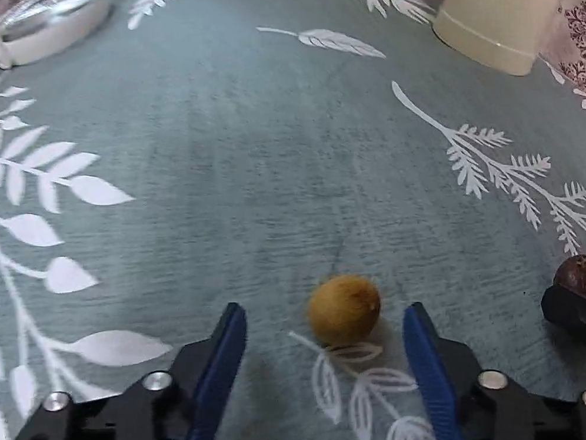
- To put the dark brown fruit at pixel (579, 274) where the small yellow-brown fruit at pixel (343, 308) is, should it go right or left in the photo?
- Left
- is the small yellow-brown fruit at pixel (343, 308) more than 1.3 cm across
Return a boolean.
- True
